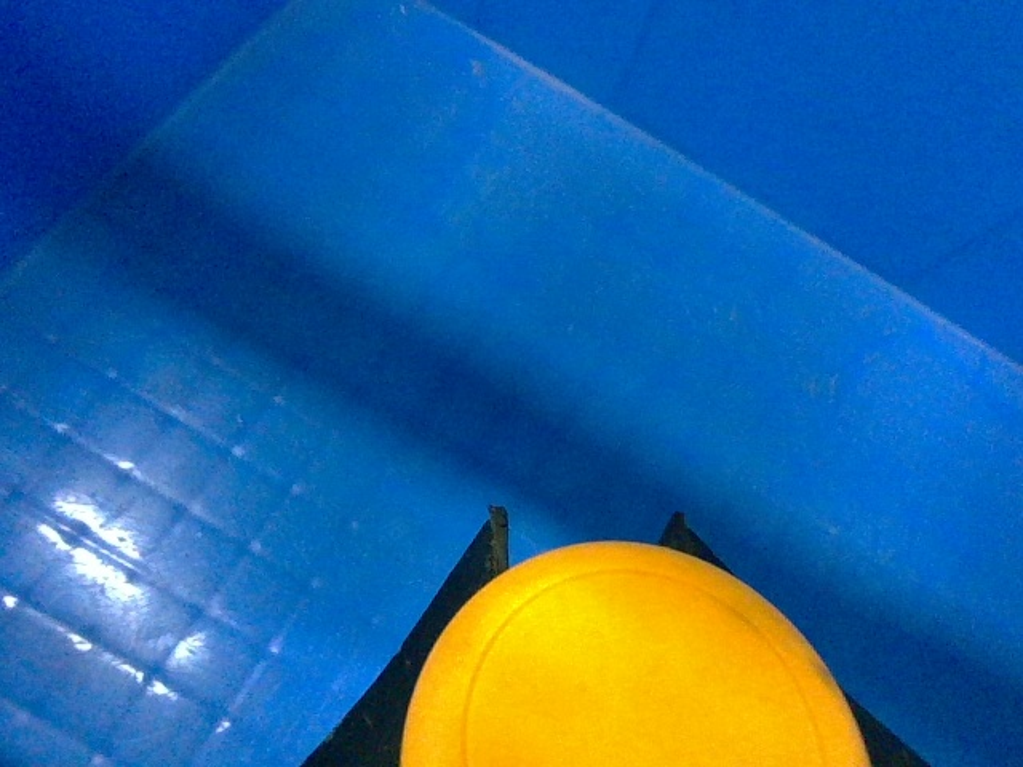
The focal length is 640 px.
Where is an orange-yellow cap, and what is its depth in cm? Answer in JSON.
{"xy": [632, 662], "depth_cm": 6.3}
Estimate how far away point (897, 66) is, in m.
0.189
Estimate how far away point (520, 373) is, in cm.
23.0
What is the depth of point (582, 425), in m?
0.228
